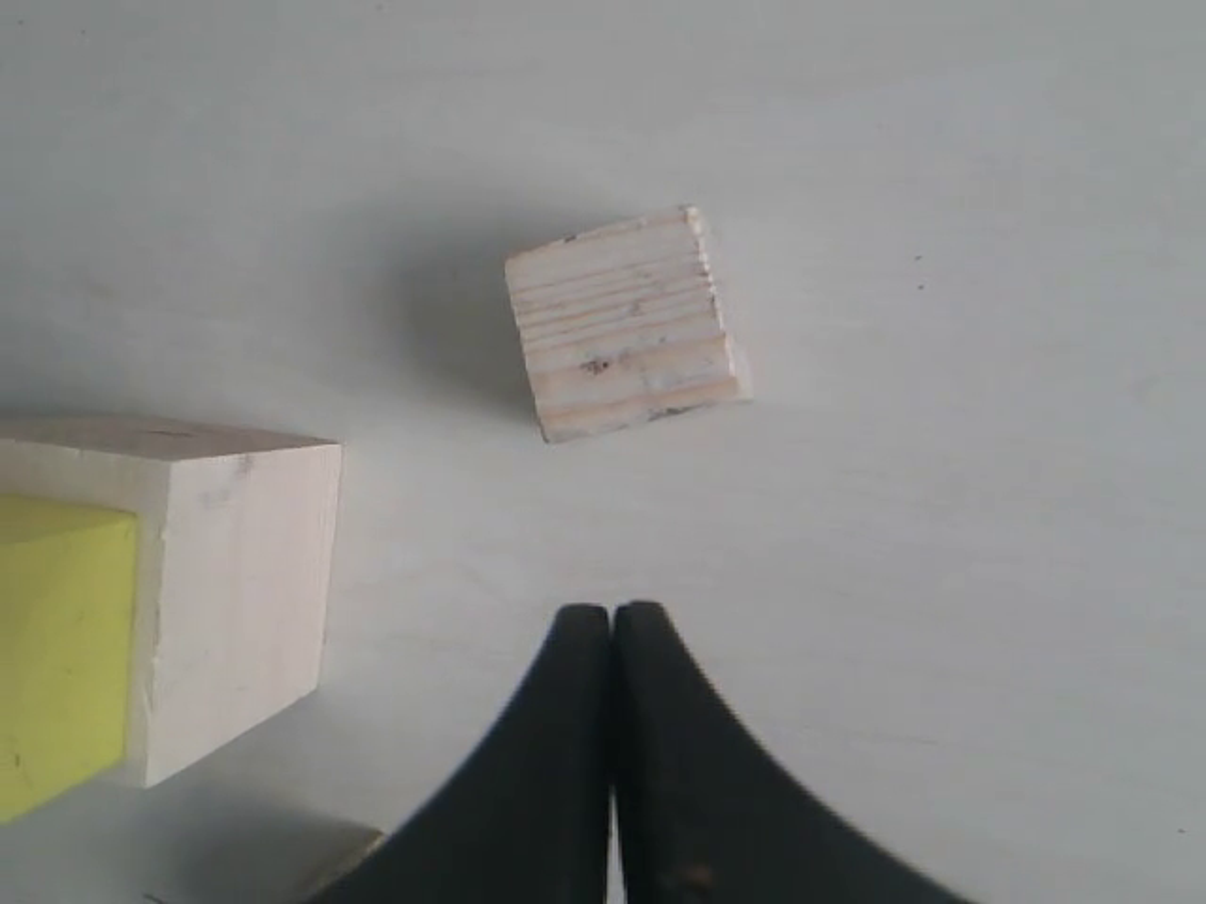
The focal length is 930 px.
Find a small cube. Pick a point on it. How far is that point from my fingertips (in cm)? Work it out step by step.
Where the fingertips would meet: pixel (611, 675), depth ≈ 12.0 cm
Small cube: pixel (626, 339), depth ≈ 22.2 cm
Ahead = object depth - fingertip depth = 22.2 - 12.0 = 10.2 cm
Right of the fingertips ≈ 0.5 cm
Down from the fingertips ≈ -5.2 cm
Straight-line distance = √(ahead² + right² + down²) = √(10.2² + 0.5² + (-5.2)²) = 11.5 cm
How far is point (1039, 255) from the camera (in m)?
0.244
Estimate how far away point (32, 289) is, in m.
0.320
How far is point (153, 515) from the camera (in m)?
0.219
